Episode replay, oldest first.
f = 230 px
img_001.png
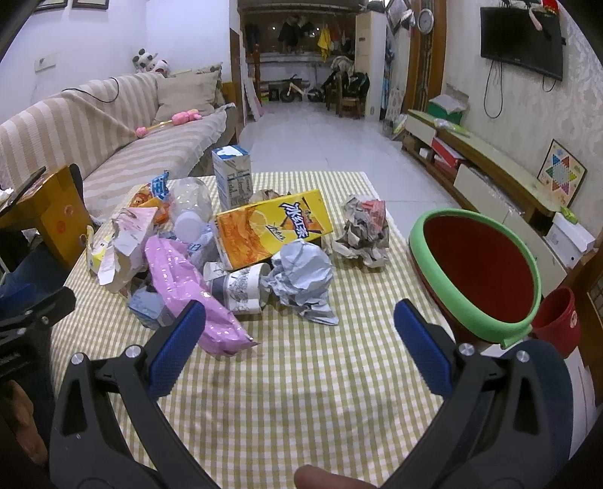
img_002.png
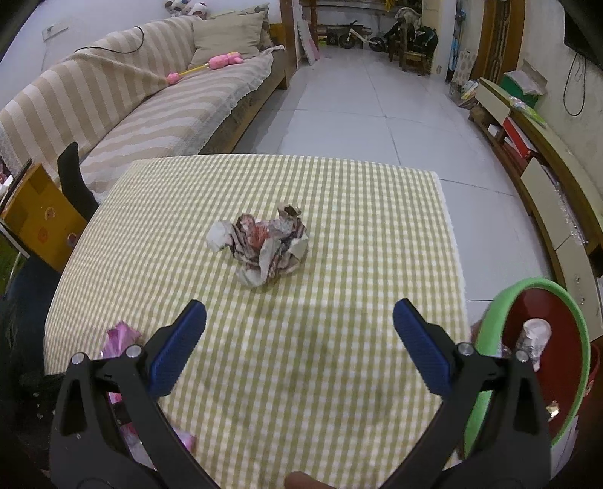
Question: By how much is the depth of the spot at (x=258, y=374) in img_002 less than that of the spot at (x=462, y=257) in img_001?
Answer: 196 millimetres

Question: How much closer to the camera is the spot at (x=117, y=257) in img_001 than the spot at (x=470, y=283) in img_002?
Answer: 459 millimetres

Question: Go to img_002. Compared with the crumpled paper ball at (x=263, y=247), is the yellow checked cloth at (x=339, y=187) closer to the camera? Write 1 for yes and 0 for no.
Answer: 0

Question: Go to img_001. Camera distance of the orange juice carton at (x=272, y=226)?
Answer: 229 millimetres

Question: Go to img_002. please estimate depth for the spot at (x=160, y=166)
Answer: 325 millimetres

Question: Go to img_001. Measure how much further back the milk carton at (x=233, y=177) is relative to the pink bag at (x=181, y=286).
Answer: 112 millimetres

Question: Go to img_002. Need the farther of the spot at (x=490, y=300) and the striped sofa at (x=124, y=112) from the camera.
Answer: the striped sofa at (x=124, y=112)

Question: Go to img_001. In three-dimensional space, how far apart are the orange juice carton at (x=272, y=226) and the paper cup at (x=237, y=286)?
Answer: 70 millimetres

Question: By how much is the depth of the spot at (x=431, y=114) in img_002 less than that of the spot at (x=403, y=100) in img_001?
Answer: 901 millimetres

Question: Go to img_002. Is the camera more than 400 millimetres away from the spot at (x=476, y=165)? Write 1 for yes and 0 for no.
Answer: 1

